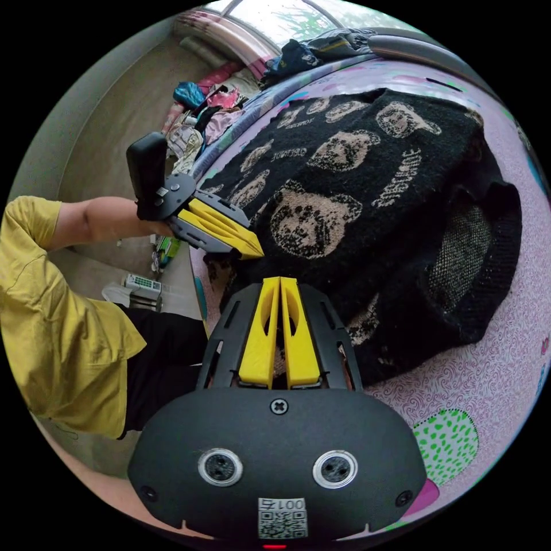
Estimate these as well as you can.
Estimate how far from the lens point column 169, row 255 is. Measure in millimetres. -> ~2586 millimetres
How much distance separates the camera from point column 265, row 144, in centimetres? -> ~36.6 centimetres
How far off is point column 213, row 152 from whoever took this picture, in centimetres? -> ~66.8 centimetres
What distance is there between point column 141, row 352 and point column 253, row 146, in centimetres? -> ~71.9 centimetres
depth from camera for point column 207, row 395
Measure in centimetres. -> ~4.7 centimetres
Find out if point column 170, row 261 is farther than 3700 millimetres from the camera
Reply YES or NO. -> NO
